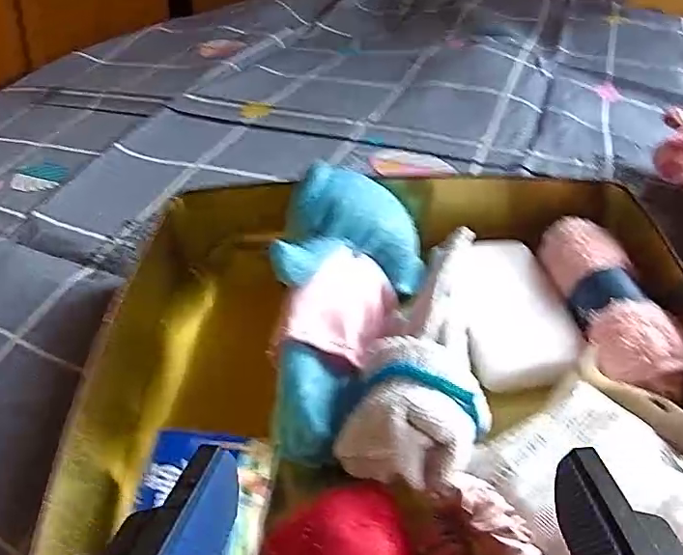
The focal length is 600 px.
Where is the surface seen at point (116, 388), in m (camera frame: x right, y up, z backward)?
(-0.101, -0.049, -0.249)

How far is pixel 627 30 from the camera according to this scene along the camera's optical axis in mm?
678

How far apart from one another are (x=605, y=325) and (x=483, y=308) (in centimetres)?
6.1

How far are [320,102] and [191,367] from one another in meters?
0.326

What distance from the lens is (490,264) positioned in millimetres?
316

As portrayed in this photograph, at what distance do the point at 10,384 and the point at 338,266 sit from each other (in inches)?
7.78

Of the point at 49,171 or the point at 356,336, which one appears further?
the point at 49,171

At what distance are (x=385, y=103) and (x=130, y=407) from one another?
0.380 metres

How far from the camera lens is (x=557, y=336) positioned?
0.894 ft

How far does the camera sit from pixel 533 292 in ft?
0.980

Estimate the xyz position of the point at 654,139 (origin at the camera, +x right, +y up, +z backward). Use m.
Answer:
(0.290, 0.132, -0.489)

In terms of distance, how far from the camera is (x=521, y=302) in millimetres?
293

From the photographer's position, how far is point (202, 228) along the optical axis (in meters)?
0.353

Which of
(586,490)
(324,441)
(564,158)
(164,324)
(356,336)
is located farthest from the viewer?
(564,158)

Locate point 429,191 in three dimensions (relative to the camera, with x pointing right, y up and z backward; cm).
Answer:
(5.1, 5.0, -34.2)

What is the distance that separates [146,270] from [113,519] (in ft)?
0.419

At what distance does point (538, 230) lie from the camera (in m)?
0.349

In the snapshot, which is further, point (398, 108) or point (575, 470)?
point (398, 108)

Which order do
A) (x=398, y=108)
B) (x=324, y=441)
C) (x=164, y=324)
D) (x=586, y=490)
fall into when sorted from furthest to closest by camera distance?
(x=398, y=108), (x=164, y=324), (x=324, y=441), (x=586, y=490)

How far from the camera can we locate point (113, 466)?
0.772ft

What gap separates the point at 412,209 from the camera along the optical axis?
347 millimetres

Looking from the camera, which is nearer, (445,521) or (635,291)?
(445,521)

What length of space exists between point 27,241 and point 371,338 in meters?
0.287
